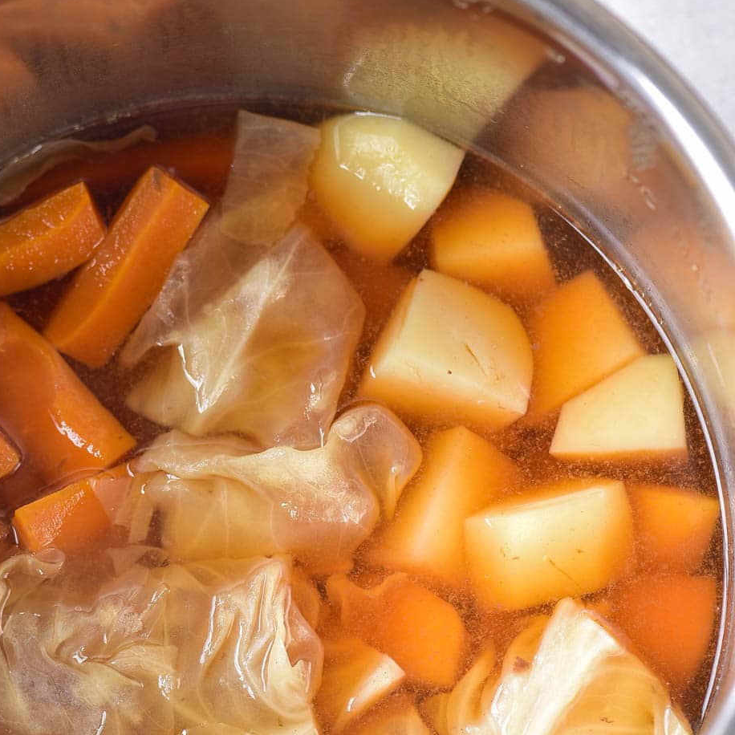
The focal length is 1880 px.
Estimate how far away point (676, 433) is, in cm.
43.6
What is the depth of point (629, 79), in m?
0.385
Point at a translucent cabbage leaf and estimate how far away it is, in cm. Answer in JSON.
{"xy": [117, 670], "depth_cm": 41.2}
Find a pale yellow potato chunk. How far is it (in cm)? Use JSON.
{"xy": [549, 544], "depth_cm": 42.2}
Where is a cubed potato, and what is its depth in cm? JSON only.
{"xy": [451, 356], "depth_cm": 42.9}
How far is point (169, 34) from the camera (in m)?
0.431
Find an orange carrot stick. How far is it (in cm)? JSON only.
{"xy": [5, 255], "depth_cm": 43.8}
